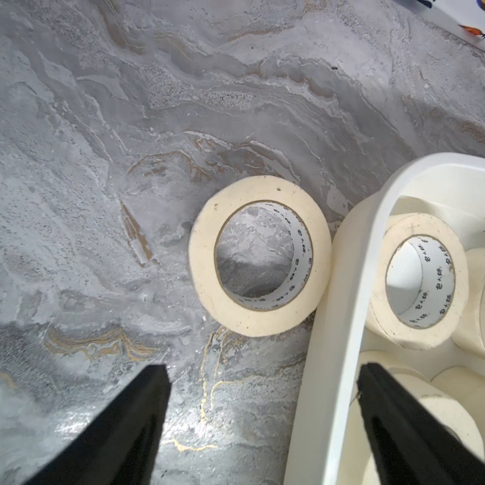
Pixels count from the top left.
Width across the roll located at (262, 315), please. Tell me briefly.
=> Probably around 11.1 centimeters.
